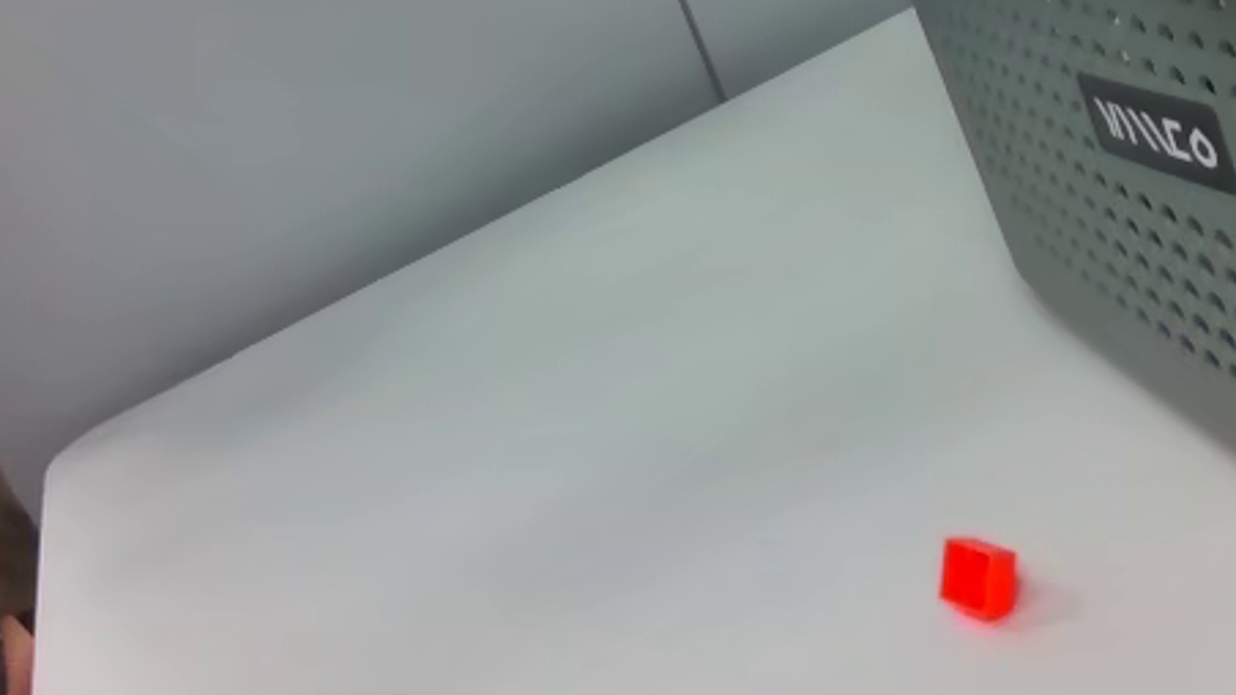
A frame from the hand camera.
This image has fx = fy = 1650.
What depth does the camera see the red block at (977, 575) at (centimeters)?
41.8 cm
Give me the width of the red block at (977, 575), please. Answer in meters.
0.020 m
